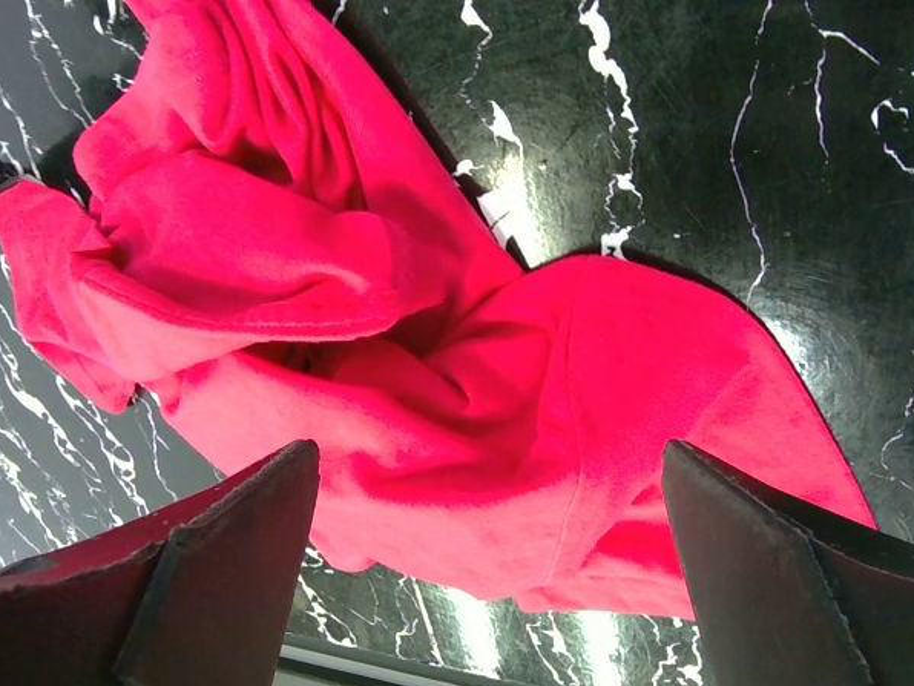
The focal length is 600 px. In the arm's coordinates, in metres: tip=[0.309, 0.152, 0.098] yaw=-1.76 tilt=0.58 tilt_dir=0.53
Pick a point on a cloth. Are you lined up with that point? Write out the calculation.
Cloth: at (276, 264)
Where the gripper would land: (558, 365)
Offset right in the picture ≈ -0.083 m
Offset up in the picture ≈ 0.032 m
Picture right, in the arm's axes = (cos(yaw), sin(yaw)) = (cos(-1.76), sin(-1.76)) = (-0.188, -0.982)
Picture up, in the arm's axes = (-sin(yaw), cos(yaw)) = (0.982, -0.188)
Move = offset right × picture right + offset up × picture up = -0.083 × (-0.188, -0.982) + 0.032 × (0.982, -0.188) = (0.047, 0.075) m
New position = tip + move = (0.309, 0.152) + (0.047, 0.075) = (0.356, 0.227) m
Length of the move = √(0.047² + 0.075²) = 0.089 m
Lined up (within 0.02 m)? 0.089 ≥ 0.02, so no
